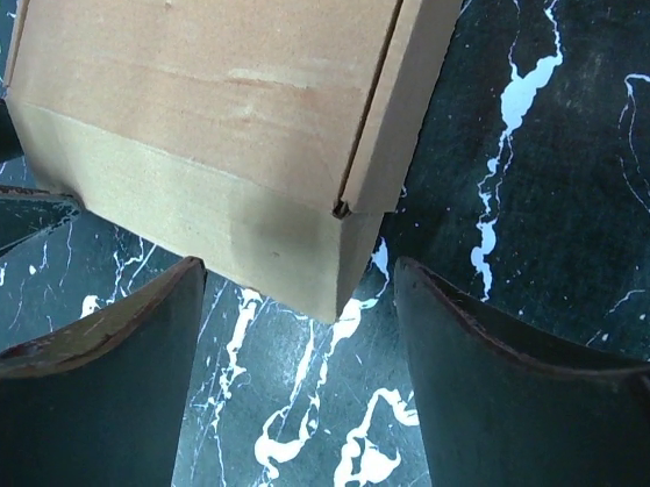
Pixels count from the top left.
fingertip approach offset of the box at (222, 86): 2.0 inches.
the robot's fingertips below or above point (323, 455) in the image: Above.
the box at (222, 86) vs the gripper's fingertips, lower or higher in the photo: Higher.
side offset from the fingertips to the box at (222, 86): Left: 1.0 inches.
